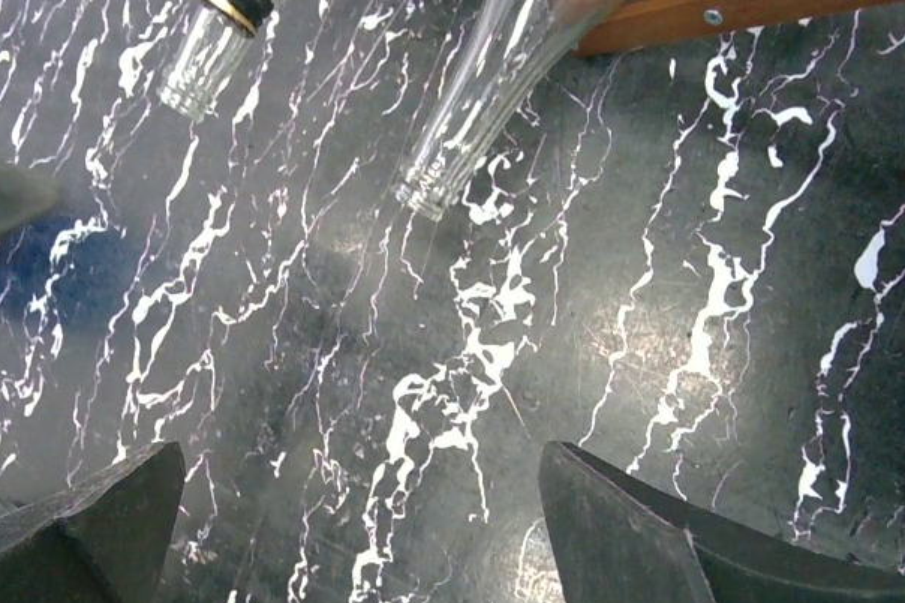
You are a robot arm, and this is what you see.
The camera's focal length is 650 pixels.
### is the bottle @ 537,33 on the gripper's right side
Yep.

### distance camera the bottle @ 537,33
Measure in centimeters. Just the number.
28.1

